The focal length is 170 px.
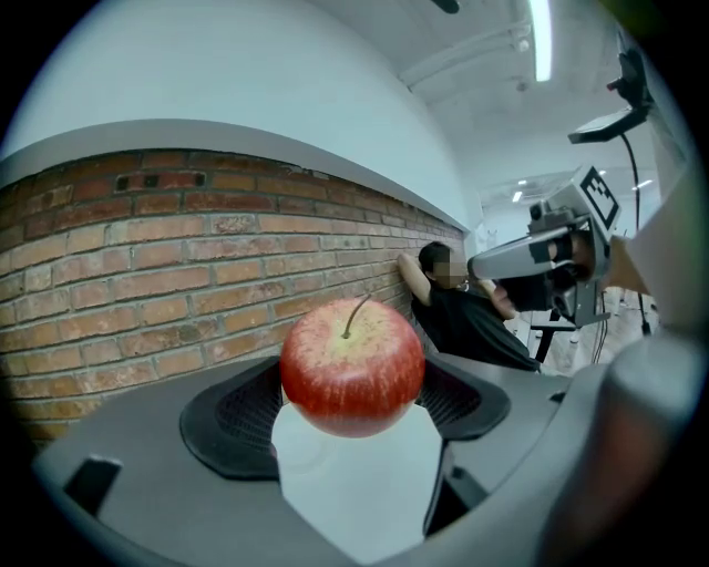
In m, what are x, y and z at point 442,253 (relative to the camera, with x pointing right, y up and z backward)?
(0.432, 0.130, -0.745)

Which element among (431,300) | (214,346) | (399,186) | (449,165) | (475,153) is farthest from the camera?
(475,153)

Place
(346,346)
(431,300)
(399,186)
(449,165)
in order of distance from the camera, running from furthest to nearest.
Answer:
(449,165) → (431,300) → (399,186) → (346,346)

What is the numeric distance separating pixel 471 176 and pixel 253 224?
3.172 metres

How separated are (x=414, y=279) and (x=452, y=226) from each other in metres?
1.572

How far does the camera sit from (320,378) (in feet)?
0.191

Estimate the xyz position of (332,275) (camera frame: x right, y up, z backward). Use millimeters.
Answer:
(-66, 16, -540)

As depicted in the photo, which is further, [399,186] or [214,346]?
[399,186]

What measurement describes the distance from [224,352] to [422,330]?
3.370 feet

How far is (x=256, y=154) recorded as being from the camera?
317 millimetres

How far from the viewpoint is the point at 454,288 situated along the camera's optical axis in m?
0.762

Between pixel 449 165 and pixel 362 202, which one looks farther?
pixel 449 165

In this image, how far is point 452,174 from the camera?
1584 millimetres

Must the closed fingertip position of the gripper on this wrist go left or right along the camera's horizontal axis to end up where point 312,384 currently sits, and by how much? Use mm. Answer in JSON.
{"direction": "left", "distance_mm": 24}

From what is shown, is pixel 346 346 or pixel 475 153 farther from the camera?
pixel 475 153

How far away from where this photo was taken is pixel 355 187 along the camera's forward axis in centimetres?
62.6

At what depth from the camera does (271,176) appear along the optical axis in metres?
0.396

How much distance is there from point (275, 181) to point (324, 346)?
500 millimetres

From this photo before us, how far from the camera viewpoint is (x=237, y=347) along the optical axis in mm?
330

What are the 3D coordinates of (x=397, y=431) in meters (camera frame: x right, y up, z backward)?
(0.096, -0.330, -0.282)

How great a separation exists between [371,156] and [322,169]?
18.2 cm

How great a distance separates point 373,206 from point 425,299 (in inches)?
19.08

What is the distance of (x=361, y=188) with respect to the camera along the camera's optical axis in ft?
2.145

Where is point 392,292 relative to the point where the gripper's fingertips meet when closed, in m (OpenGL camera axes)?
(0.180, -0.008, -0.670)

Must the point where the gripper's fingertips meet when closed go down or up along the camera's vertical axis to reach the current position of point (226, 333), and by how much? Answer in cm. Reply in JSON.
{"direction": "down", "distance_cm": 6.9}

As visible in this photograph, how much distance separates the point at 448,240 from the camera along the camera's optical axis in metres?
1.589

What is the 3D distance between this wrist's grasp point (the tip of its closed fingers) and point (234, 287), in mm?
363
